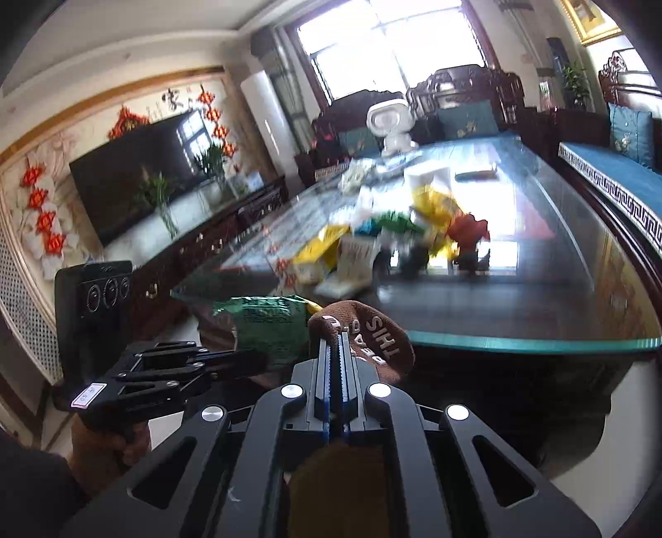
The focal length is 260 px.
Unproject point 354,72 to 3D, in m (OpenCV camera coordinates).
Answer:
(0.265, -2.151, 2.007)

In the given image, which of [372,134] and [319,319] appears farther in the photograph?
[372,134]

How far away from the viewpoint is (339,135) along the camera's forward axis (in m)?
2.29

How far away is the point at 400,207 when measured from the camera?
0.53 meters

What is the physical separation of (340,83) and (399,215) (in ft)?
8.83

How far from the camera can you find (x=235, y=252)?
0.68 meters

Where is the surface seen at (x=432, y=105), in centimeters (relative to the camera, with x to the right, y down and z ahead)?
(93.3, -155.7, 177.3)

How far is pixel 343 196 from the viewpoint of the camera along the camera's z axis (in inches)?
30.18

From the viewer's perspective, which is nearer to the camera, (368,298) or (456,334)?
(456,334)

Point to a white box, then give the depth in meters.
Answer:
(428, 176), 0.396 meters

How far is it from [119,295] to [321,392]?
178mm

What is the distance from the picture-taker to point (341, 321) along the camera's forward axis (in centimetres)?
13.4

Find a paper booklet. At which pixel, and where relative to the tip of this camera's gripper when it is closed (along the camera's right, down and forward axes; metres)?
[356,265], offset (0.035, -0.053, 0.210)

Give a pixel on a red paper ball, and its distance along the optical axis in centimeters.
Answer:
(468, 230), 28.0 centimeters

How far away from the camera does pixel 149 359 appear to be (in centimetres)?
15.7

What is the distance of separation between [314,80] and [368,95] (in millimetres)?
716

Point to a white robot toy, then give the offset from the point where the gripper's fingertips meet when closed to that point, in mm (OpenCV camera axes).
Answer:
[391,124], offset (313, -811, 962)

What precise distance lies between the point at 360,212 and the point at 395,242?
0.331 ft

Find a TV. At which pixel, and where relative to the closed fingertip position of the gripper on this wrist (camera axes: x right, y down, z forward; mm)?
[137,174], offset (-1609, -903, 1415)

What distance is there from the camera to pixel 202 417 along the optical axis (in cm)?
6.3

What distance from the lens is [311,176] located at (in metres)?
2.22

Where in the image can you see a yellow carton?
(319, 253)

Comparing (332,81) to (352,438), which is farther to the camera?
(332,81)
